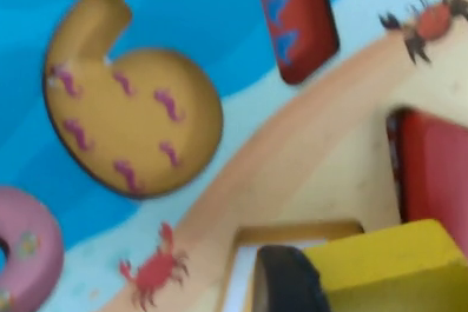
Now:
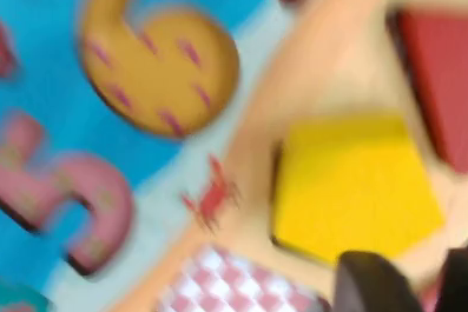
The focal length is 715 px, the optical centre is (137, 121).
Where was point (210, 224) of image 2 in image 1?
[145, 302]
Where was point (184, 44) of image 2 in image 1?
[165, 95]
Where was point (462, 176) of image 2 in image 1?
hidden
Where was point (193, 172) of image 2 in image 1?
[141, 239]
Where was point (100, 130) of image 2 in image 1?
[45, 168]
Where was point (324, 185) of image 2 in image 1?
hidden
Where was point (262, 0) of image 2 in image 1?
[261, 70]
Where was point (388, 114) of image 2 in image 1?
[363, 225]
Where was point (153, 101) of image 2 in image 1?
[113, 151]
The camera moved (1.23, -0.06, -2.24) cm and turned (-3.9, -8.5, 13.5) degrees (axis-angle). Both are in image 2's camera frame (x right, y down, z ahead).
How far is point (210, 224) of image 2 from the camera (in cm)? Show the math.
In image 1: (145, 302)
Lens distortion: small
With the camera's turn undone = (145, 302) rotated by (3.9, 8.5, -13.5) degrees = (287, 235)
Disparity in x = 287 − 210 = 77 px
Pixels from centre = 287 − 137 = 150 px
Depth = (focal length × move right − pixels from centre × move ahead) / disparity = (715 × 1.23 − 150 × (-2.24)) / 77 = (879.45 − (-336)) / 77 = 1215.45 / 77 = 15.8 cm
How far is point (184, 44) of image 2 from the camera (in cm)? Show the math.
In image 1: (165, 95)
Lens distortion: small
With the camera's turn undone = (165, 95) rotated by (3.9, 8.5, -13.5) degrees = (259, 27)
Disparity in x = 259 − 184 = 75 px
Pixels from centre = 259 − 137 = 122 px
Depth = (focal length × move right − pixels from centre × move ahead) / disparity = (715 × 1.23 − 122 × (-2.24)) / 75 = (879.45 − (-273.28)) / 75 = 1152.73 / 75 = 15.4 cm
